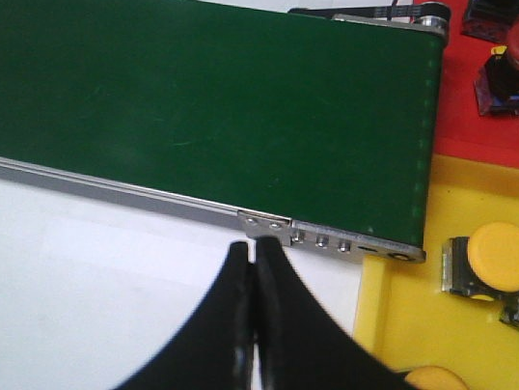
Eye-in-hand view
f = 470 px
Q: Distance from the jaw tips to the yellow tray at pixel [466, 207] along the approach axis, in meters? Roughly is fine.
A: 0.21 m
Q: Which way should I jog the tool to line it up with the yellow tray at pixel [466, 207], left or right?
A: Right
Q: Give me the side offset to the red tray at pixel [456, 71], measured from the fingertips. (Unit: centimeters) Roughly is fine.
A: Right: 17 cm
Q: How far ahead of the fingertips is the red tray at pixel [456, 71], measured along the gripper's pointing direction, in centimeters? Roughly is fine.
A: 28 cm
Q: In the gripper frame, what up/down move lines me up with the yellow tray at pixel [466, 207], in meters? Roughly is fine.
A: Down: 0.09 m
